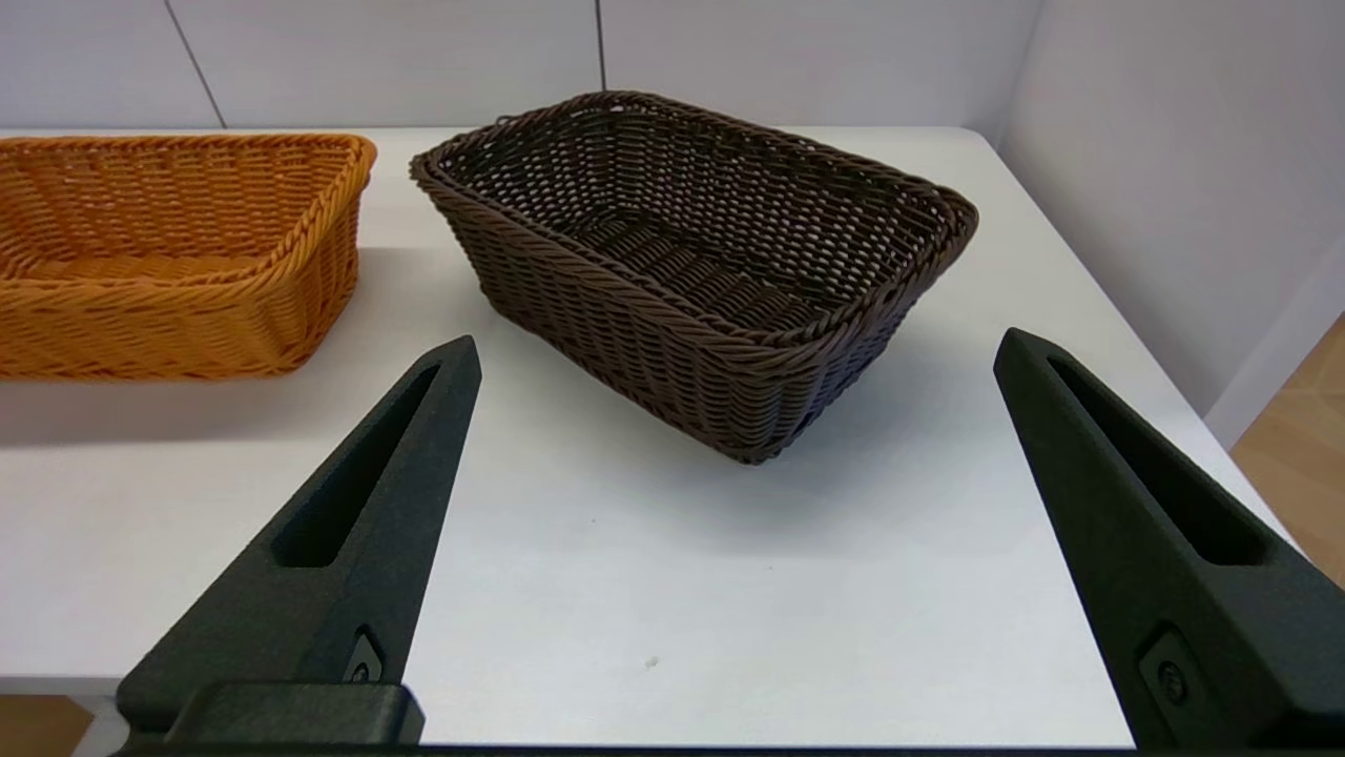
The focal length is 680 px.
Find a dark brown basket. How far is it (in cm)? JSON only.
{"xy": [717, 256], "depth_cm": 54.4}
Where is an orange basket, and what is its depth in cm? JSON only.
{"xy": [180, 264], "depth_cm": 55.2}
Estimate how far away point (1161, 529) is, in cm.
8.2
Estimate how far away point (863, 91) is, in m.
0.734
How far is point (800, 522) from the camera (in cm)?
36.9
